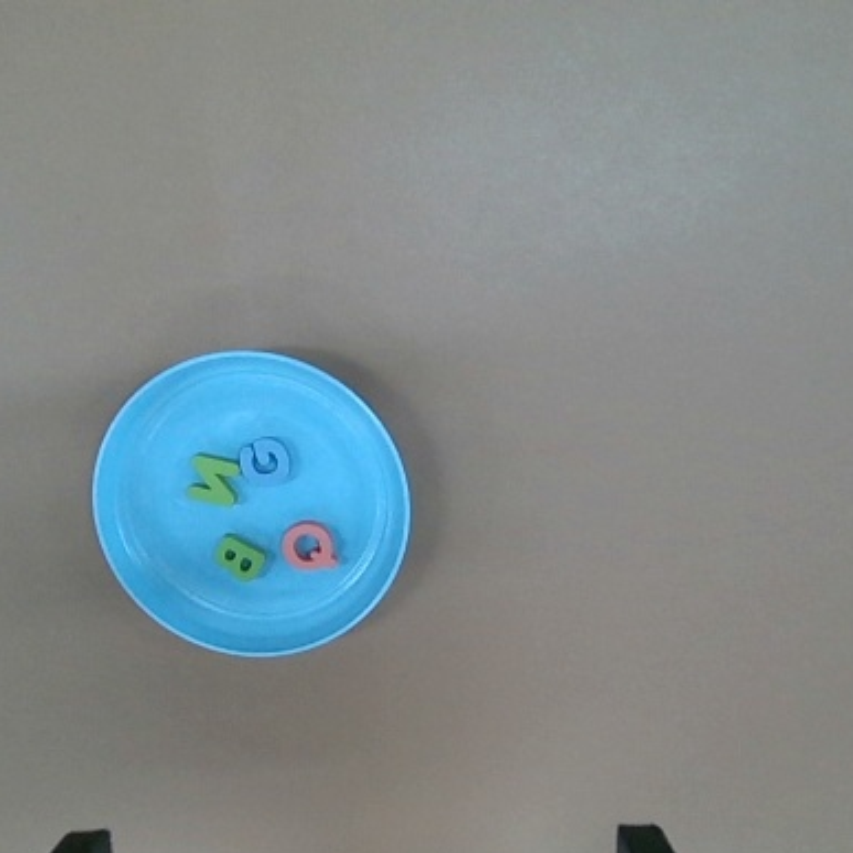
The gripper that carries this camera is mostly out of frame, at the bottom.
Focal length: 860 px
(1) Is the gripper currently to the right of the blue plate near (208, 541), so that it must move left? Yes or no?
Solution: Yes.
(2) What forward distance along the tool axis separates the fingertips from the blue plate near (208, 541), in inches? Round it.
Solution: I'd say 16 inches.
